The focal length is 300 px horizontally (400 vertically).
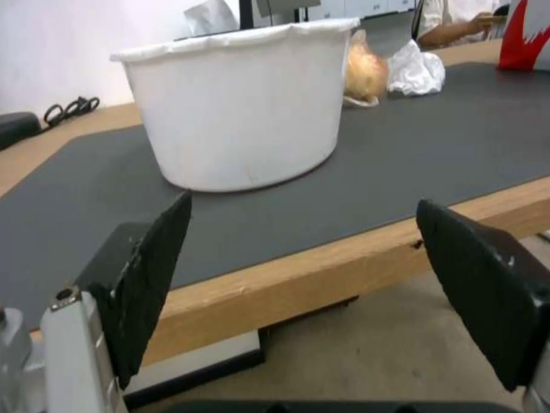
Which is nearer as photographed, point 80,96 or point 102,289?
point 102,289

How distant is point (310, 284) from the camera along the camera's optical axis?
0.564 ft

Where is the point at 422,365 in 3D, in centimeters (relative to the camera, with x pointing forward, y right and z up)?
(99.1, 50.9, -41.1)

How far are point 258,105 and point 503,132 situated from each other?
0.834 ft

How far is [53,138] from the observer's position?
0.52 m

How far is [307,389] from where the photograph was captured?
0.99 meters

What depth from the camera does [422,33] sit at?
2006mm

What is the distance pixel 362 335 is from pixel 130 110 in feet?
3.17

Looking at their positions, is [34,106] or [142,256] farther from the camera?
[34,106]

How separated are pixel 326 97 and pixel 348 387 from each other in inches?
36.13

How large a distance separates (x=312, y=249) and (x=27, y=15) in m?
0.80

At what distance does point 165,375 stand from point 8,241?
35.74 inches

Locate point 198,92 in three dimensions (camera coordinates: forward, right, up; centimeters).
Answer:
(20.9, -5.4, 6.1)

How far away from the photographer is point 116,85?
28.28 inches

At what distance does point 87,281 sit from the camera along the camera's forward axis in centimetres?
7.9

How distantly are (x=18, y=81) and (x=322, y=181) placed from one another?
77.7 centimetres

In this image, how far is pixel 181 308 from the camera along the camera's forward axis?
0.16 m

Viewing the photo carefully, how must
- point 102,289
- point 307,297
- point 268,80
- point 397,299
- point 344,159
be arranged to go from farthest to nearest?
point 397,299
point 344,159
point 268,80
point 307,297
point 102,289

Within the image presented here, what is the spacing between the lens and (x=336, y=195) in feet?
0.75

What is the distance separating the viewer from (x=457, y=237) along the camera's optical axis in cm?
9.7

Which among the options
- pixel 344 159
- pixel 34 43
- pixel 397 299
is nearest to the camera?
pixel 344 159

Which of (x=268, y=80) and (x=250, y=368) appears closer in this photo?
(x=268, y=80)

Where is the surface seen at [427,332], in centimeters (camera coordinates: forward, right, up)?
(109.3, 57.8, -35.9)
